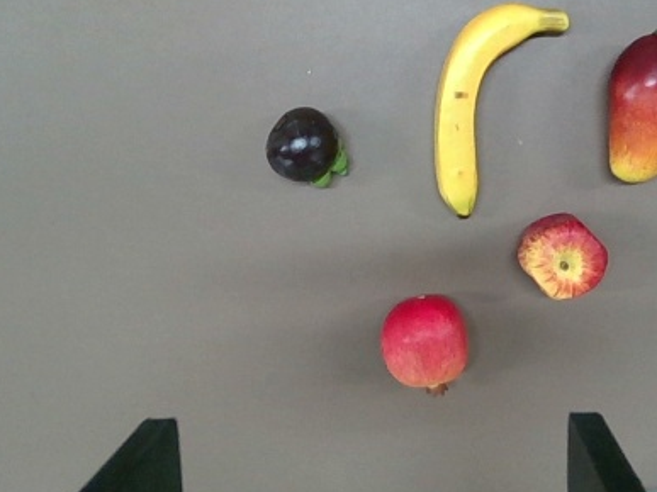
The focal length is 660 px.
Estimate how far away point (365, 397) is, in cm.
61.7
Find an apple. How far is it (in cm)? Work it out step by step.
Position in the image: (559, 251)
Edges: (530, 225), (592, 287)
Apparent span = sqrt((592 - 530)**2 + (287 - 225)**2) = 88 px
True span ~ 7.1 cm
Depth = focal length * true span / apparent span = 660 * 7.1 / 88 = 53.2 cm
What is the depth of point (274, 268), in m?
0.603
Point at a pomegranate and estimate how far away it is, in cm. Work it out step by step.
Position in the image: (423, 335)
Edges: (424, 296), (424, 389)
Apparent span = 389 - 296 = 93 px
True span ~ 7.7 cm
Depth = focal length * true span / apparent span = 660 * 7.7 / 93 = 54.6 cm
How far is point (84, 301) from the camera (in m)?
0.615
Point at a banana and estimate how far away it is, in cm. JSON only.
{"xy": [499, 29], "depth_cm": 53.4}
